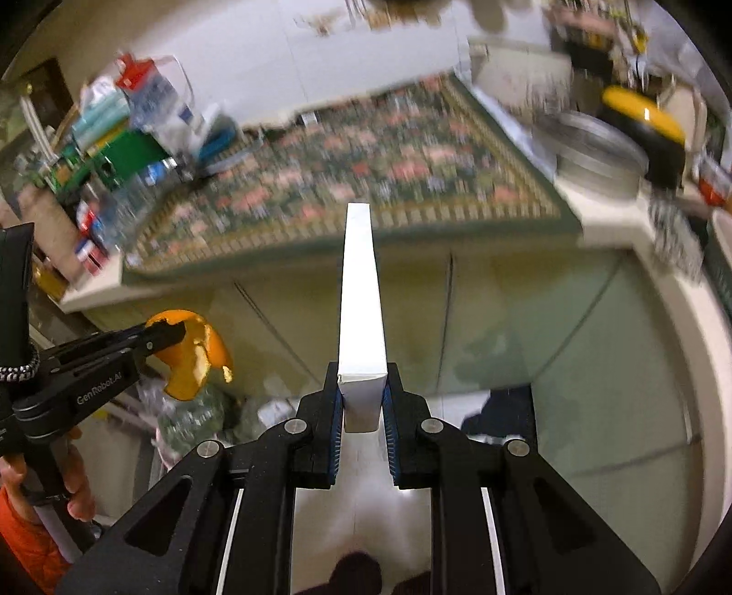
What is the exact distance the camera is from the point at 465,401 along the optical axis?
840 millimetres

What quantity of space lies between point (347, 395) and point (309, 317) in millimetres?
381

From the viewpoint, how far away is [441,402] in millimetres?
857

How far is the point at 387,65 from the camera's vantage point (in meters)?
0.520

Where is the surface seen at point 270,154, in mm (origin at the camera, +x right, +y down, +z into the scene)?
(-191, -321, 530)

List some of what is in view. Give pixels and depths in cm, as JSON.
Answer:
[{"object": "long white box", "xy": [361, 298], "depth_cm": 12.6}]

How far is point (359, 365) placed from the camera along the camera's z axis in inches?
3.97

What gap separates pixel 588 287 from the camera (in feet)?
1.219

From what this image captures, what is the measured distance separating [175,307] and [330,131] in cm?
49.0

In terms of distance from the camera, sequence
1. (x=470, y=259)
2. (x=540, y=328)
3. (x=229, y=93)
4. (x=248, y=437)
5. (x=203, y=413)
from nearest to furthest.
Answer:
(x=470, y=259) → (x=540, y=328) → (x=229, y=93) → (x=203, y=413) → (x=248, y=437)

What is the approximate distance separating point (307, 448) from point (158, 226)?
1.853 feet

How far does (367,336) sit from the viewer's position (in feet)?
0.362

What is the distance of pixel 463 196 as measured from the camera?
0.309 metres

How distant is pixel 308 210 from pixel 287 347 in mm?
321

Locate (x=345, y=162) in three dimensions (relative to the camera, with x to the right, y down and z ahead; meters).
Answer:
(-0.022, -0.228, 0.419)

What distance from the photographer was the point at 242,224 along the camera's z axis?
0.371m

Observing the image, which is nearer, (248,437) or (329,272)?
(329,272)

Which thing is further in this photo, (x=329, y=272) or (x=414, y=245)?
(x=329, y=272)
